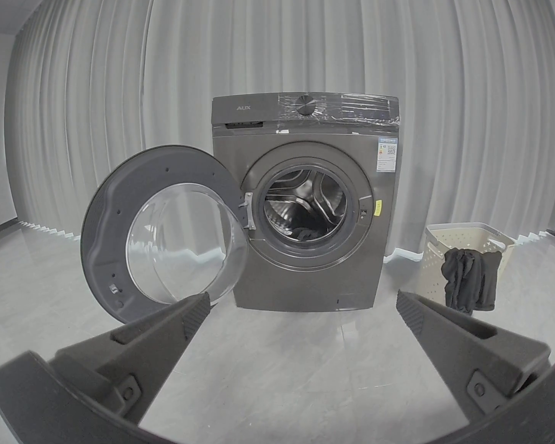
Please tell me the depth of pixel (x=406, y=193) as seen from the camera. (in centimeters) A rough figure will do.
Looks like 102cm.
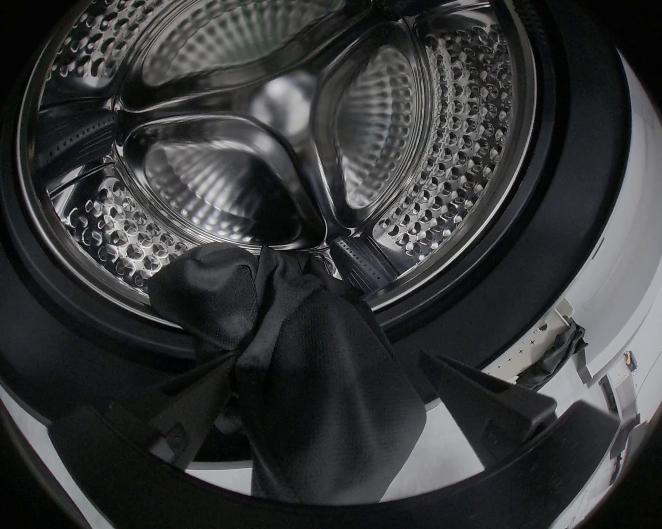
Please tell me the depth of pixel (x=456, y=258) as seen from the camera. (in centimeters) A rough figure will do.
Looks like 13cm.
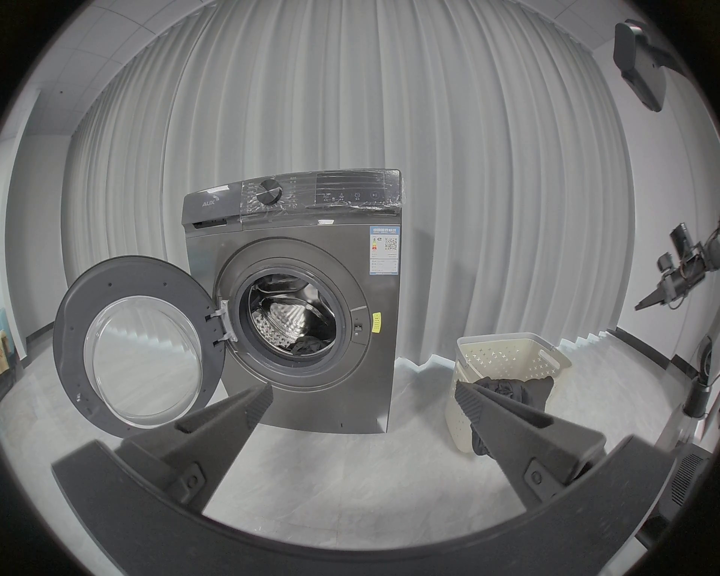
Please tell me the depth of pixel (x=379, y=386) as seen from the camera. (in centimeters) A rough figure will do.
Looks like 54cm.
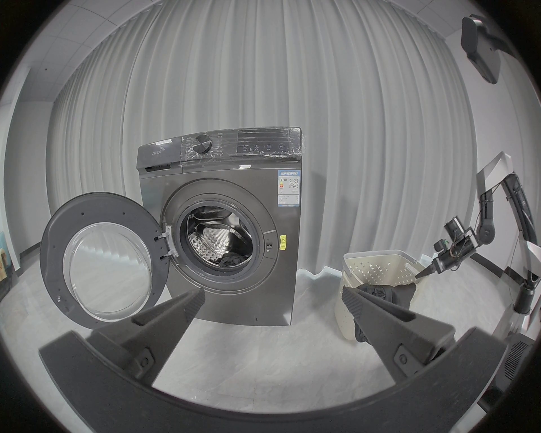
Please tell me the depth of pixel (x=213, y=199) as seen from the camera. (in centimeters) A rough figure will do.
Looks like 46cm.
